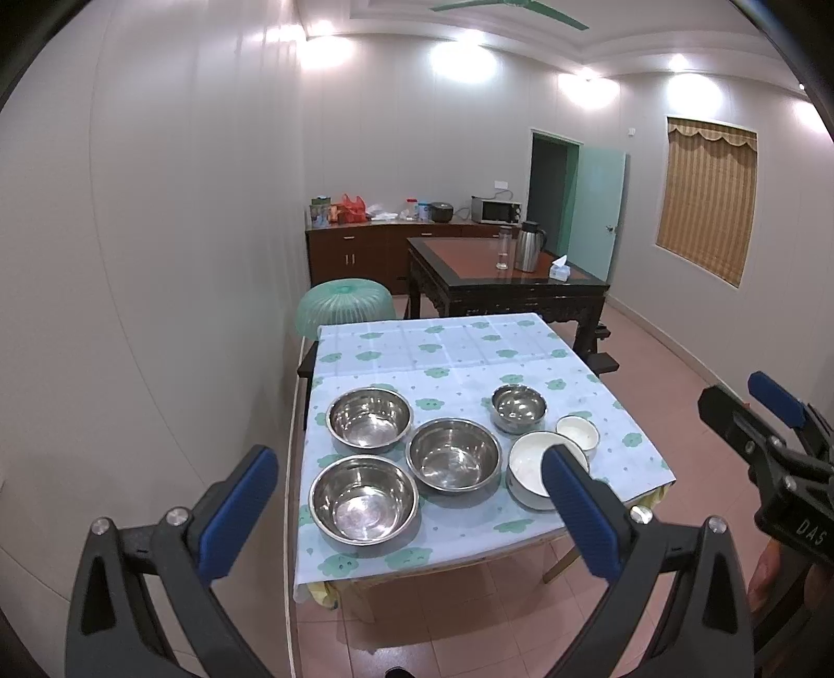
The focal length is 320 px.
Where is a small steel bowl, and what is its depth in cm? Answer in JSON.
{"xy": [363, 500], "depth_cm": 52.2}
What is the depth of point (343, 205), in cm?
295.5
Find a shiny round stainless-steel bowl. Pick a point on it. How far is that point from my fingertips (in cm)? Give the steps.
Where the fingertips would meet: at (407, 439), depth ≈ 13.1 cm
Shiny round stainless-steel bowl: at (366, 420), depth ≈ 70.5 cm
Forward = object depth - fingertip depth = 70.5 - 13.1 = 57.4 cm
Right of the fingertips ≈ -9.3 cm
Down from the fingertips ≈ 10.9 cm
Straight-line distance = √(forward² + right² + down²) = √(57.4² + (-9.3)² + 10.9²) = 59.2 cm
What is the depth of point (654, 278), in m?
2.662
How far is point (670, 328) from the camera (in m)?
2.554
